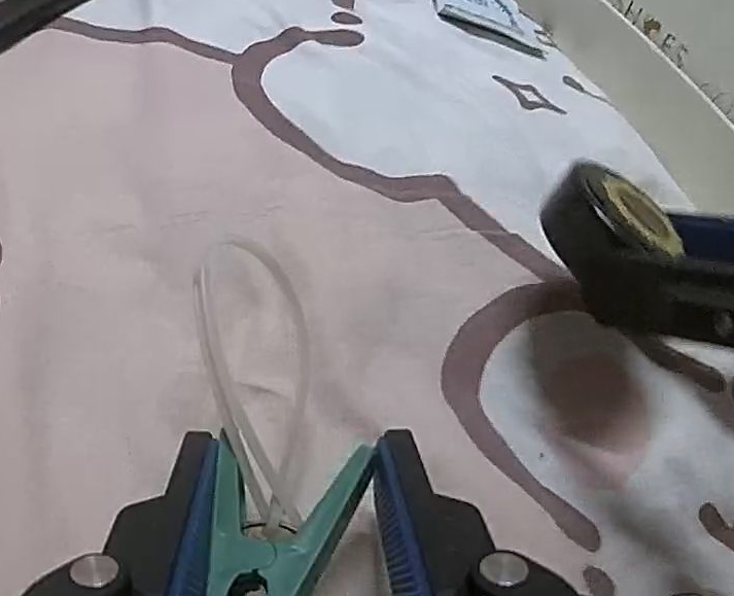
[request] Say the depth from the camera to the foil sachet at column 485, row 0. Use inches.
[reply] 13.6 inches.
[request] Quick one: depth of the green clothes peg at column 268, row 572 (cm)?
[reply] 9.9 centimetres.
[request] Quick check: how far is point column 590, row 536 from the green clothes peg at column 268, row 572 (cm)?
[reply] 9.5 centimetres.
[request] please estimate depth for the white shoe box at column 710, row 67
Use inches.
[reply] 10.8 inches.
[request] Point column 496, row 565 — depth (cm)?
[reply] 8.1 centimetres.
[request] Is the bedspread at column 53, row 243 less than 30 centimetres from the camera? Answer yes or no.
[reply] Yes.
